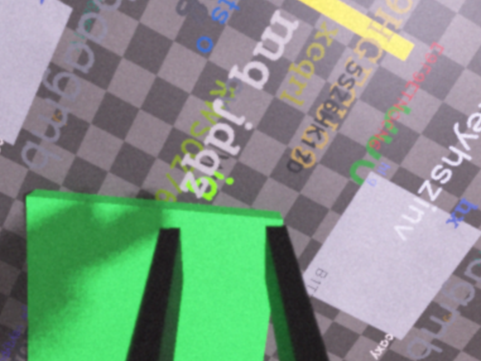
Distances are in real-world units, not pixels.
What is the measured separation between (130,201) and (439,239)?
0.12 meters

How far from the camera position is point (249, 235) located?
6.62 inches

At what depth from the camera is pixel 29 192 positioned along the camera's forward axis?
167 mm

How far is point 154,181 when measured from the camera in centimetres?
16.9

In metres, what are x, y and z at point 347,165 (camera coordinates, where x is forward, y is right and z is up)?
(0.171, 0.040, 0.006)

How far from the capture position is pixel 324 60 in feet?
0.52

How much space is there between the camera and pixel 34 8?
0.486 ft

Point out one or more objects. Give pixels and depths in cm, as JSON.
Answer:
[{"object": "tile", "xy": [105, 288], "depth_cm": 17.1}]

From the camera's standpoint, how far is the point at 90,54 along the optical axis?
154 millimetres

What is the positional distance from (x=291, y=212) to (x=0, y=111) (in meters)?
0.12

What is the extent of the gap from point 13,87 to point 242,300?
0.386 ft

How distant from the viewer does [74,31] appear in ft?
0.50

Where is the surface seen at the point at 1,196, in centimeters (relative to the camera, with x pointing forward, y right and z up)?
(16.7, -9.3, -0.6)

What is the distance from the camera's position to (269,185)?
0.17 m

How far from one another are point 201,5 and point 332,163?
0.246 ft
